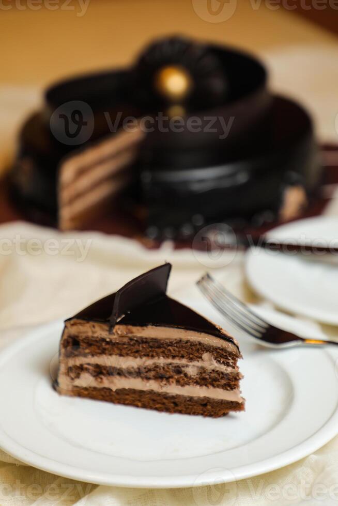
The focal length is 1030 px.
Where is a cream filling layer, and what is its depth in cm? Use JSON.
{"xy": [147, 386], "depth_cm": 54.0}
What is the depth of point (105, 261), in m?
0.75
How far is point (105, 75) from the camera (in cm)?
92.8
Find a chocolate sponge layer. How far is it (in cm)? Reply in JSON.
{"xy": [160, 401], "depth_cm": 53.9}
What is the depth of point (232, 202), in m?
0.80
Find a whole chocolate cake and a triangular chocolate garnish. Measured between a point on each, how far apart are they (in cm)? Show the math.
Whole chocolate cake: pixel (168, 145), depth ≈ 79.2 cm
Triangular chocolate garnish: pixel (140, 291), depth ≈ 53.3 cm
Gap across the image ≈ 10.4 cm
Depth gap = 79.2 - 53.3 = 25.9 cm
Straight-line distance = √(gap across the image² + depth gap²) = √(10.4² + 25.9²) = 27.9 cm
